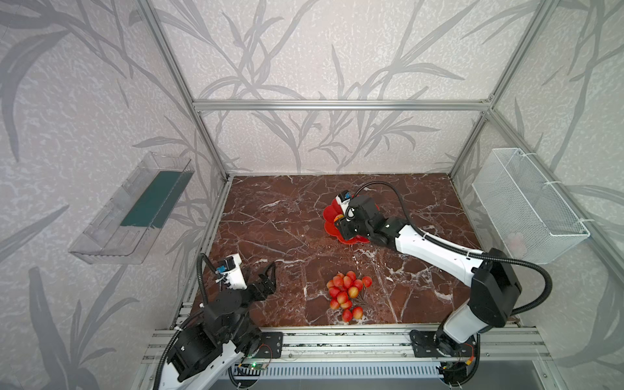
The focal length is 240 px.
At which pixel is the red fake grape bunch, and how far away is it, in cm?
(343, 288), 83.1 cm
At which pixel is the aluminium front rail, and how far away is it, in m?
(298, 344), 0.766 m
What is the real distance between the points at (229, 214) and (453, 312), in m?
0.927
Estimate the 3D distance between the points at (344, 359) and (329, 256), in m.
0.342
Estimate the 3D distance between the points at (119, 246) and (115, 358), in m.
0.315
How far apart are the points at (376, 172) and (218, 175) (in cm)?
81.6
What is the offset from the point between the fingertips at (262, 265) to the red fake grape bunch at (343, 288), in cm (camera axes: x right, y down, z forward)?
24.9, 11.3, 11.6
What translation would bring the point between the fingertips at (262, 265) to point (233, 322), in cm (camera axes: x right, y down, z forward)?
-1.2, 7.1, -18.8
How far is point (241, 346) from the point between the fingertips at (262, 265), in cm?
21.1
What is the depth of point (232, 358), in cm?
63.2
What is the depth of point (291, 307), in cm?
83.1
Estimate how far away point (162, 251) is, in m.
0.829
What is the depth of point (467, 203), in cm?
117.1
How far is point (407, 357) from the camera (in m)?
0.739
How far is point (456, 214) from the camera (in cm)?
109.0
